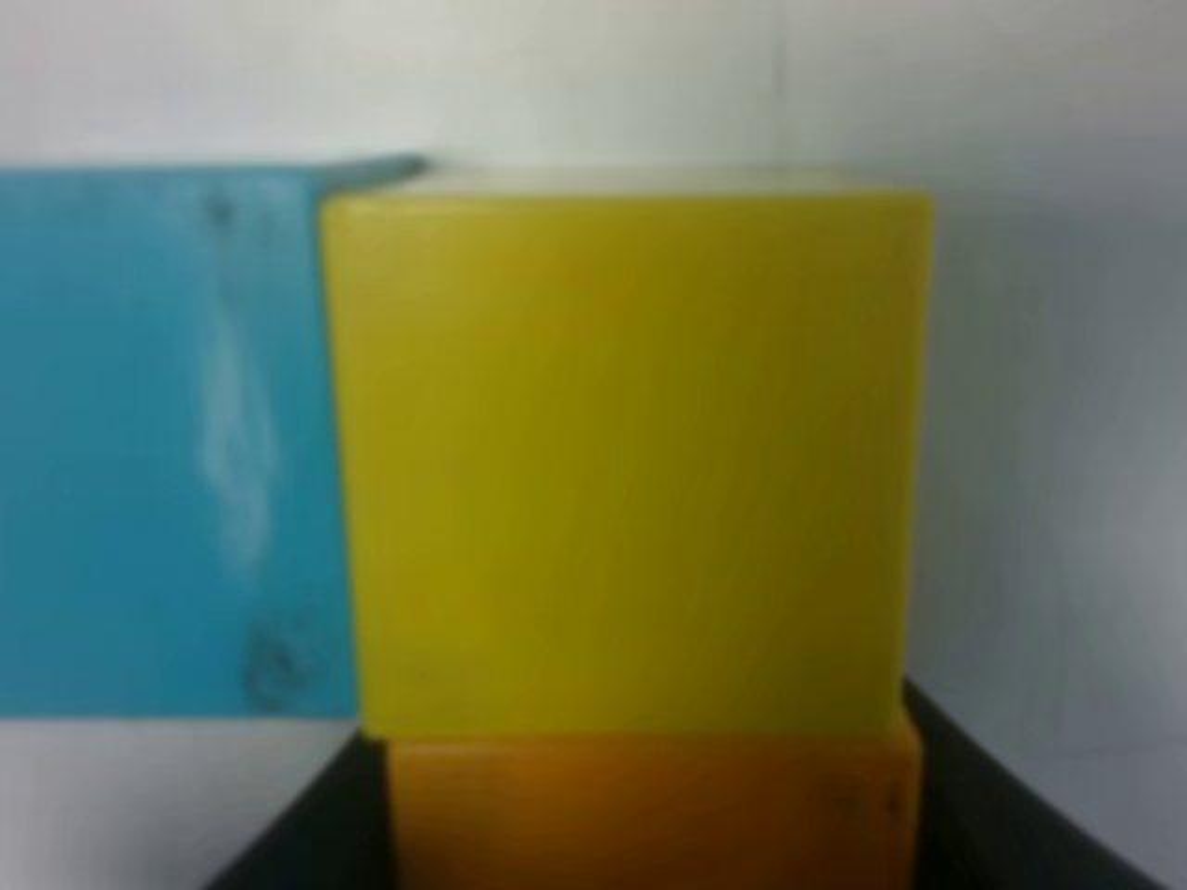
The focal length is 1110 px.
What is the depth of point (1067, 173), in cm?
11.1
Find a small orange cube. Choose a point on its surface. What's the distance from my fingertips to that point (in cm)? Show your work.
Where the fingertips would meet: at (632, 738), depth ≈ 12.0 cm
Small orange cube: at (651, 814), depth ≈ 8.6 cm
Ahead = object depth - fingertip depth = 8.6 - 12.0 = -3.4 cm
Right of the fingertips ≈ 0.0 cm
Down from the fingertips ≈ -0.3 cm
Total distance = √(ahead² + right² + down²) = √((-3.4)² + 0.0² + (-0.3)²) = 3.4 cm
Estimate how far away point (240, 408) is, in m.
0.080
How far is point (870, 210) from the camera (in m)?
0.071
